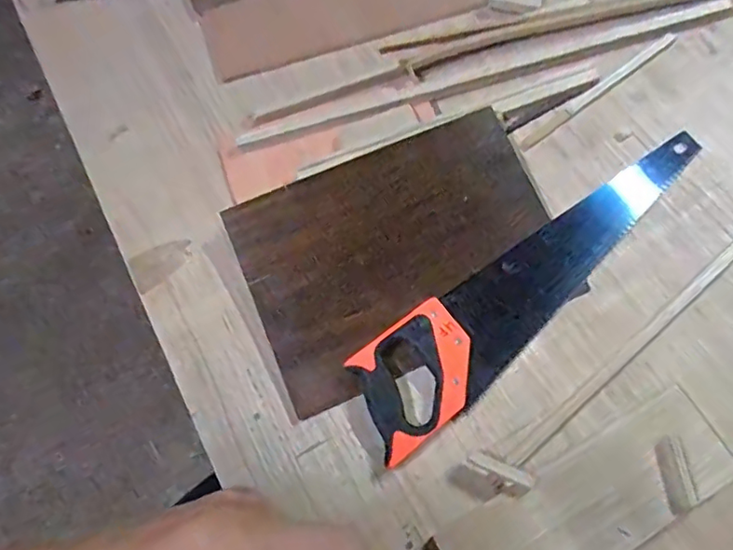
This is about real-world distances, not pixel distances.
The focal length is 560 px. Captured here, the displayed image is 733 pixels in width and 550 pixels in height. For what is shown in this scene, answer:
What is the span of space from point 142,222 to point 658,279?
2.103 feet

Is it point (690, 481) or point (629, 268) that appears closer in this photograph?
point (690, 481)

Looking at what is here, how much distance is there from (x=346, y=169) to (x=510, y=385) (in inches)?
12.34

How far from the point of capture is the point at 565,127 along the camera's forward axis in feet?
2.33

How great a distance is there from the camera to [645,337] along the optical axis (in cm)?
58.5

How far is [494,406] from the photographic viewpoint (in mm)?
575

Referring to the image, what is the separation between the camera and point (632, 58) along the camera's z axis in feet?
2.41

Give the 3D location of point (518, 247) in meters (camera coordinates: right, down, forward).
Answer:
(0.174, -0.031, 0.634)

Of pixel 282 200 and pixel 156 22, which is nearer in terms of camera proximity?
pixel 282 200

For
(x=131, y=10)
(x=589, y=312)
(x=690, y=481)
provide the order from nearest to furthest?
(x=690, y=481), (x=589, y=312), (x=131, y=10)

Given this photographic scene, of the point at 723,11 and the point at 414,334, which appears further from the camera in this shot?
the point at 723,11

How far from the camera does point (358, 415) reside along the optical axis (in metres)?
0.59

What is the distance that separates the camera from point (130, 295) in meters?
0.69

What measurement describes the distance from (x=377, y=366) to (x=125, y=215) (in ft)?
1.32

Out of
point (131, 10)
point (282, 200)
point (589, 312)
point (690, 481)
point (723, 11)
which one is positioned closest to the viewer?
point (690, 481)

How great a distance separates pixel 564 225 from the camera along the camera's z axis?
64.4cm

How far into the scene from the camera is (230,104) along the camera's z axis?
2.616ft

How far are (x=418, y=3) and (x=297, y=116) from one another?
31.5 centimetres

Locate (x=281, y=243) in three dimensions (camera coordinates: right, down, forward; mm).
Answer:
(-96, -36, 656)

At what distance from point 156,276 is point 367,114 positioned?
1.065ft

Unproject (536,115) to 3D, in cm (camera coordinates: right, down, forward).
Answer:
(22.0, -20.7, 71.8)

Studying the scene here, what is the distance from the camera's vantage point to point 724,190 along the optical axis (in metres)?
0.64

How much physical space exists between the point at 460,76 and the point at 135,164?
44.4cm
